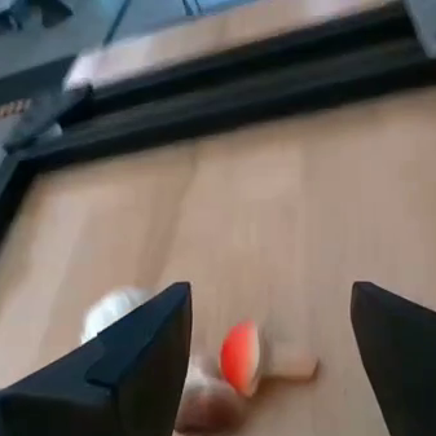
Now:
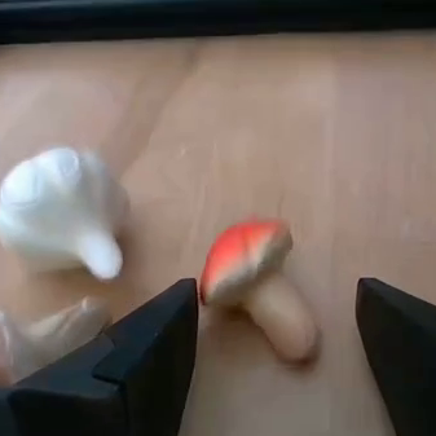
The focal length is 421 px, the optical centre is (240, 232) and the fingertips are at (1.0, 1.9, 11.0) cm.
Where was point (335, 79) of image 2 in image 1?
[305, 161]
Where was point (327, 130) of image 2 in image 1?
[303, 213]
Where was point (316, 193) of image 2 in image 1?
[299, 273]
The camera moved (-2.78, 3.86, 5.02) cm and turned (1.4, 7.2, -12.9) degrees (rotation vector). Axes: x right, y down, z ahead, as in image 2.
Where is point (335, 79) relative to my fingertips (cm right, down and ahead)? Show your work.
In image 1: (305, 161)
Lens distortion: small
Without the rotation = (305, 161) rotated by (-1.4, -7.2, 12.9) degrees = (265, 182)
Parallax in y = 182 − 79 = 103 px
Pixels from centre = 182 − 232 = -50 px
Depth = (focal length × move down − pixels from centre × move ahead) ÷ parallax = (421 × 3.86 − (-50) × 5.02) ÷ 103 = (1625.06 − (-251)) ÷ 103 = 1876.06 ÷ 103 = 18.2 cm
Right of the camera = (x − centre x) × depth ÷ focal length = (335 − 240) × 18.2 ÷ 421 = 4.1 cm
Down from the camera = (y − centre y) × depth ÷ focal length = (79 − 232) × 18.2 ÷ 421 = -6.6 cm
Offset = (right, down, depth) − fingertips = (4.1, -6.6, 18.2) − (1.0, 1.9, 11.0) = (3.1, -8.5, 7.2) cm
Would the fingertips close on that exact spot? no
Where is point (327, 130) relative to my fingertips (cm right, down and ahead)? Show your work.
In image 1: (303, 213)
Lens distortion: small
Without the rotation = (303, 213) rotated by (-1.4, -7.2, 12.9) degrees = (252, 232)
Parallax in y = 232 − 130 = 102 px
Pixels from centre = 232 − 232 = 0 px
Depth = (focal length × move down − pixels from centre × move ahead) ÷ parallax = (421 × 3.86 − 0 × 5.02) ÷ 102 = (1625.06 − 0) ÷ 102 = 1625.06 ÷ 102 = 15.9 cm
Right of the camera = (x − centre x) × depth ÷ focal length = (327 − 240) × 15.9 ÷ 421 = 3.3 cm
Down from the camera = (y − centre y) × depth ÷ focal length = (130 − 232) × 15.9 ÷ 421 = -3.9 cm
Offset = (right, down, depth) − fingertips = (3.3, -3.9, 15.9) − (1.0, 1.9, 11.0) = (2.3, -5.8, 4.9) cm
Would the fingertips close on that exact spot? no
